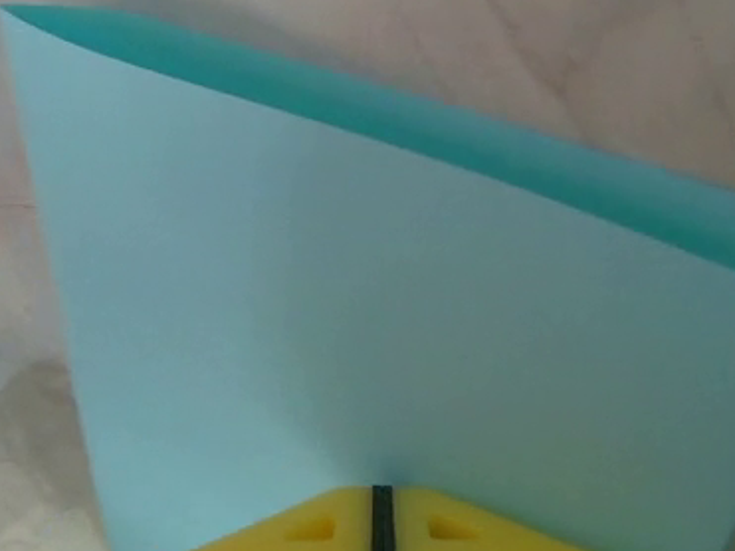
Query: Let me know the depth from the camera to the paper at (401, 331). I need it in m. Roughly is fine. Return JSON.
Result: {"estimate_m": 0.08}
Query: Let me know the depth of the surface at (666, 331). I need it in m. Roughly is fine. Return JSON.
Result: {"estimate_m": 0.07}
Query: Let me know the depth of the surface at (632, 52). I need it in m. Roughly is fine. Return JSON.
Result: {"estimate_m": 0.06}
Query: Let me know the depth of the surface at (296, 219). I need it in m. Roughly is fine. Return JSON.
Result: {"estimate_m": 0.08}
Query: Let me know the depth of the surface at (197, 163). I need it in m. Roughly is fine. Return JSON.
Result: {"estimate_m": 0.09}
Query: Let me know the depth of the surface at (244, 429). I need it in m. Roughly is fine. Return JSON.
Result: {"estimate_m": 0.11}
